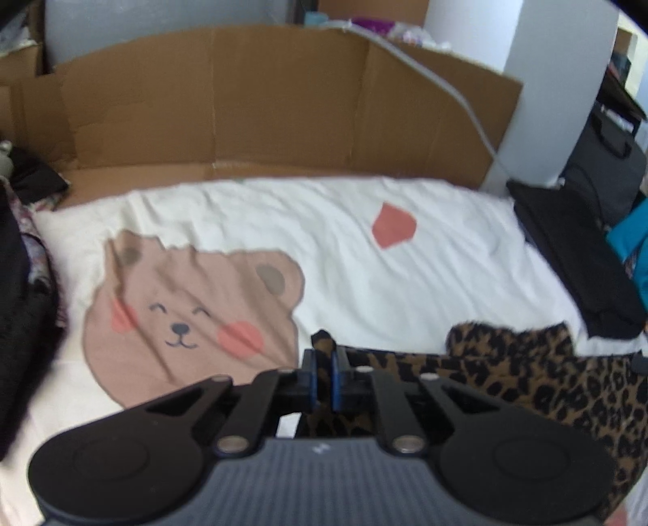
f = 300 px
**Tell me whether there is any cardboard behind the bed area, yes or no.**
Yes, a large brown piece of cardboard stands along the back.

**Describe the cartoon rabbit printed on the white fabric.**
It's a brown bear, not a rabbit.

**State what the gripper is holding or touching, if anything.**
The gripper appears to be at the leopard-print fabric, though it's unclear whether it is gripping it.

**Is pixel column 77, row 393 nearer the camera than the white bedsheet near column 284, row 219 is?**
yes

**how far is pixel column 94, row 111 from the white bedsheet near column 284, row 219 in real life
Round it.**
Somewhere around 30 cm.

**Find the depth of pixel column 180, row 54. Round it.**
Looks like 26 cm.

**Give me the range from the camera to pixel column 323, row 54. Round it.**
Looks like 30 cm.

